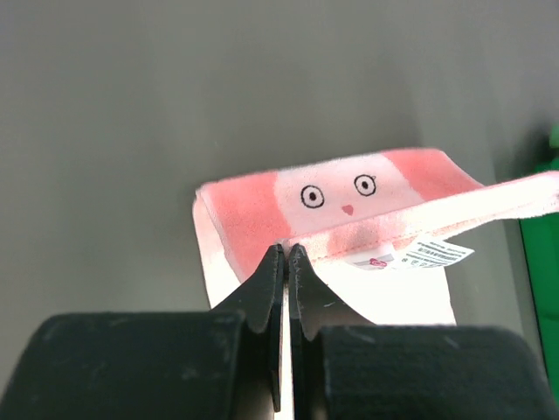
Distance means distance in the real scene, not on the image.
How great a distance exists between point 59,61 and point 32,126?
0.05 metres

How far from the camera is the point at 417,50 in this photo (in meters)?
0.37

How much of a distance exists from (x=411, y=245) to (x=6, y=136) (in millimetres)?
255

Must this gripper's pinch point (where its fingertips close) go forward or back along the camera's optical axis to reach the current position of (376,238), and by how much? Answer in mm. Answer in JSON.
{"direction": "forward", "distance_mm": 40}

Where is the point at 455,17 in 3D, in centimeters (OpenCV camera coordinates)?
(20.4, -22.9, 40.1)

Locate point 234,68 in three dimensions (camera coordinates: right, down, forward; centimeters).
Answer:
(-4.0, -11.5, 27.5)

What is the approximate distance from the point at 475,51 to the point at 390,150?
0.20 metres

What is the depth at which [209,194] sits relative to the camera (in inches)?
9.45

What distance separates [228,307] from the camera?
3.29 inches

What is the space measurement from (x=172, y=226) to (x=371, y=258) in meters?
0.14

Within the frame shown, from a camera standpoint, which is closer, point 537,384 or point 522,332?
point 537,384

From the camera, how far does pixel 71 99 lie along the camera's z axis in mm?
224

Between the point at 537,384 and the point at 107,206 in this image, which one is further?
the point at 107,206

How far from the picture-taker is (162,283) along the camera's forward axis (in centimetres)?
23.9

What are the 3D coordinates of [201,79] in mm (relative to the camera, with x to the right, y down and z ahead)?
(-64, -101, 263)

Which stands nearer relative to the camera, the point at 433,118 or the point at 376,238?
the point at 376,238

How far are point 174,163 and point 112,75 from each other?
7.2cm

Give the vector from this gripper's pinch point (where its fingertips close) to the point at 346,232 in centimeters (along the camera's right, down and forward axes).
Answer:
(3.2, -0.8, 3.0)

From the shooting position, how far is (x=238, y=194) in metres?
0.24

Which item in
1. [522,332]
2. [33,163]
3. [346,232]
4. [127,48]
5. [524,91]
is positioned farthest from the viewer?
[524,91]

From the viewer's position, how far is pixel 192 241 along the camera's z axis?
0.25 m

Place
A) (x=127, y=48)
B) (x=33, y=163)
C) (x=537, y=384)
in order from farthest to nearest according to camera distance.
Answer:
(x=127, y=48), (x=33, y=163), (x=537, y=384)

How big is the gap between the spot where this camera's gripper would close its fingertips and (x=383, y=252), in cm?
7.0

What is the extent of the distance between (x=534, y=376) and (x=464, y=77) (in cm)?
45.0

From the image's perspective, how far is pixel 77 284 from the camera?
217mm

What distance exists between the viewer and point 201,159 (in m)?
0.26

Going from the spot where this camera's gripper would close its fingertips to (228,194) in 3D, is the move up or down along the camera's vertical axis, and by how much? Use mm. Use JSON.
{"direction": "up", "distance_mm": 30}
